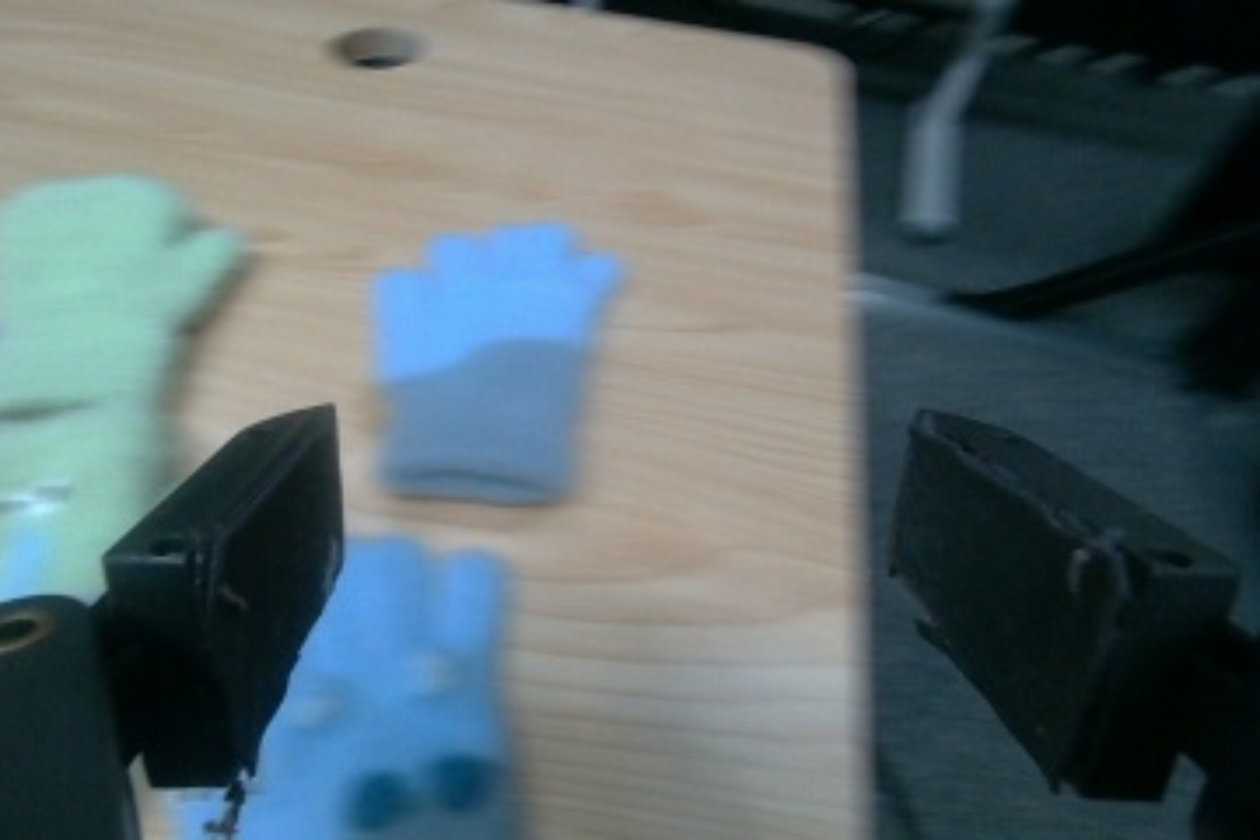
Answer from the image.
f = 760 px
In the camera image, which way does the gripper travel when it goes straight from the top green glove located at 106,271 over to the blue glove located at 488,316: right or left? right
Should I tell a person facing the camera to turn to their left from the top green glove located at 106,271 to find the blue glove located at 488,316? yes
